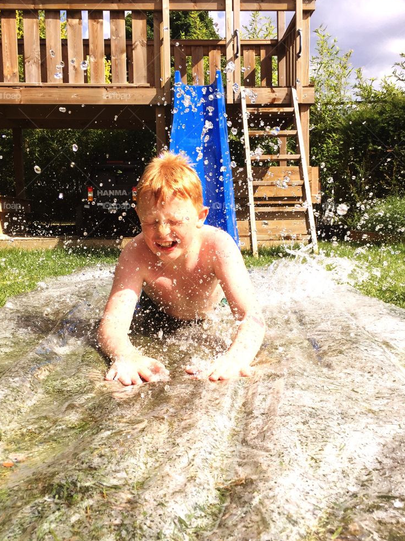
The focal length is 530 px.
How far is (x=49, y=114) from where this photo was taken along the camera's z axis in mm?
8686

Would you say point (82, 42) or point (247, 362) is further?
point (82, 42)

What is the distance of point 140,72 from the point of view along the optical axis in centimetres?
734

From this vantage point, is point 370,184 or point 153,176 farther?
point 370,184

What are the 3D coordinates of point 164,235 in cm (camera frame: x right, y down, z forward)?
(-17, -15, 237)

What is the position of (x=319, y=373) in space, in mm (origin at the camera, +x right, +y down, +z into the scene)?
(444, 390, 1992)

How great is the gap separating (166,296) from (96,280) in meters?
1.79

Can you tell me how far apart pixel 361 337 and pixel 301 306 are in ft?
3.31

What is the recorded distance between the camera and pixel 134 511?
1074 mm

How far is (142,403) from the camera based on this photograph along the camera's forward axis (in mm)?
1704

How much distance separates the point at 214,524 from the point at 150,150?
450 inches

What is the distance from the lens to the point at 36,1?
7.10 metres

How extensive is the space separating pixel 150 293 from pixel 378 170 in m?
7.24

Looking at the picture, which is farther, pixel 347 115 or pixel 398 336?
pixel 347 115

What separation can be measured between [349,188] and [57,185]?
25.0ft

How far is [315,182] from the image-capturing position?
24.9ft

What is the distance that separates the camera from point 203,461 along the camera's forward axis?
1.29m

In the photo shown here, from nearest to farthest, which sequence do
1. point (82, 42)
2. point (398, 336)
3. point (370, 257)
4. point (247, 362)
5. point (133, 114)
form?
1. point (247, 362)
2. point (398, 336)
3. point (370, 257)
4. point (82, 42)
5. point (133, 114)

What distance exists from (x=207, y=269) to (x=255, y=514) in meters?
1.63

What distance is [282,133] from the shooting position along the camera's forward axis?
277 inches

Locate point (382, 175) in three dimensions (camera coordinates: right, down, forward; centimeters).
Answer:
(312, -165, 915)

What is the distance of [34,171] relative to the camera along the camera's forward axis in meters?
13.3

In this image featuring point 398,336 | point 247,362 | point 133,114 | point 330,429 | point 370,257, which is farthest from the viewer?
point 133,114
